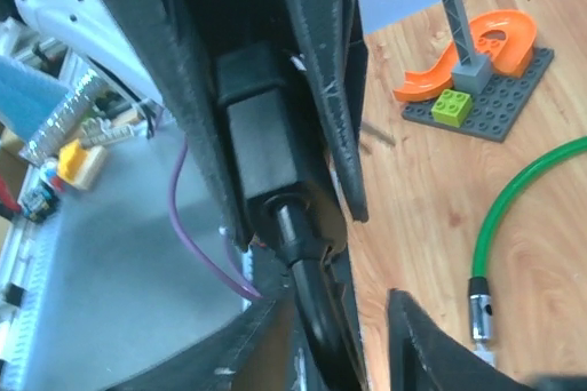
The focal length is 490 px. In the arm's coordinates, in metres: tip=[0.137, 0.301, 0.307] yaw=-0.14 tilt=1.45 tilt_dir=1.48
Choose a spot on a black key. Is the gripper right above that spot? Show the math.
Black key: pixel (322, 296)
Going straight down, the gripper lands at: (333, 301)
Offset right in the picture ≈ 0.011 m (as if seen from straight overhead; perspective puts the point's pixel left of the landing spot)
Offset up in the picture ≈ -0.015 m
Picture right, in the arm's axes = (cos(yaw), sin(yaw)) = (cos(-0.14), sin(-0.14)) = (0.990, -0.140)
Picture up, in the arm's axes = (-sin(yaw), cos(yaw)) = (0.140, 0.990)
Move = offset right * picture right + offset up * picture up = 0.011 * (0.990, -0.140) + (-0.015) * (0.140, 0.990) = (0.009, -0.016) m
Goal = tip + move = (0.137, 0.301) + (0.009, -0.016) = (0.146, 0.285) m
Length of the move = sqrt(0.009^2 + (-0.016)^2) = 0.018 m
Lined up (within 0.02 m)? 0.018 < 0.02, so yes
